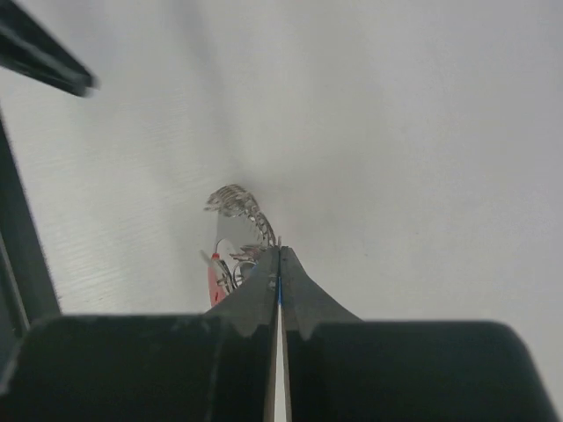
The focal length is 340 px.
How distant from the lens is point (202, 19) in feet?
1.09

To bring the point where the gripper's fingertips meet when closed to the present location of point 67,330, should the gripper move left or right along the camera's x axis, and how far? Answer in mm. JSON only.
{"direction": "left", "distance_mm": 19}

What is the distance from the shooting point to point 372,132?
0.37 meters

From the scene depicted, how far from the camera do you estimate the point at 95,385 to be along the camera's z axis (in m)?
0.03

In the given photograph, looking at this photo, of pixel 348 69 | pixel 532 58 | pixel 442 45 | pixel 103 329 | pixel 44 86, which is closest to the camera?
pixel 103 329

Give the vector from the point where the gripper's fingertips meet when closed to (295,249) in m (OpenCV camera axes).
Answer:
(0.014, 0.017, 0.205)

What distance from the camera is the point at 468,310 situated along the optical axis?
39.9 centimetres

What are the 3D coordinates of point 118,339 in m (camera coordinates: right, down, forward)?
(-0.015, 0.012, 0.032)

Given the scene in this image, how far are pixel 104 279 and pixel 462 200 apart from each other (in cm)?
39.0

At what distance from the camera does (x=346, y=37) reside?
1.195 ft

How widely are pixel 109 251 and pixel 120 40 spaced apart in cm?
19.8

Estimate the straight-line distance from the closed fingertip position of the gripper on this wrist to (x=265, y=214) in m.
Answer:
0.20

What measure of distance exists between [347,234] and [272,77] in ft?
0.59

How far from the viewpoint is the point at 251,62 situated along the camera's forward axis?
0.34m

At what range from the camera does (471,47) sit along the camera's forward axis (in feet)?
1.30

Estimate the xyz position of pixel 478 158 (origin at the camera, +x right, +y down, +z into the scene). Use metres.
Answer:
(0.231, -0.067, 0.401)

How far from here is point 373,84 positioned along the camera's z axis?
0.37 metres

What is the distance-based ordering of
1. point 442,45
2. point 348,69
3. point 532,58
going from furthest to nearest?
point 532,58, point 442,45, point 348,69

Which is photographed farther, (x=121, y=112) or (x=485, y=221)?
(x=485, y=221)

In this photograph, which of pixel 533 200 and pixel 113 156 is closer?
pixel 113 156

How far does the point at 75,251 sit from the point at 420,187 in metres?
0.36

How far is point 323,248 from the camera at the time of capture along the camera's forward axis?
1.184 feet

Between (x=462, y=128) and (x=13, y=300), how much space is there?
19.23 inches

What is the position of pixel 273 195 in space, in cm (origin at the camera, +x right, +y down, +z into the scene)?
(-0.9, -2.0, 34.9)

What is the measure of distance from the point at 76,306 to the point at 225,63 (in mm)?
269

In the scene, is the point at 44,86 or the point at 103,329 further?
the point at 44,86

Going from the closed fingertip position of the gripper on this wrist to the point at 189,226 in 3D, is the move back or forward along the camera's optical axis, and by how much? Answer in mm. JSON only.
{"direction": "forward", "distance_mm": 182}
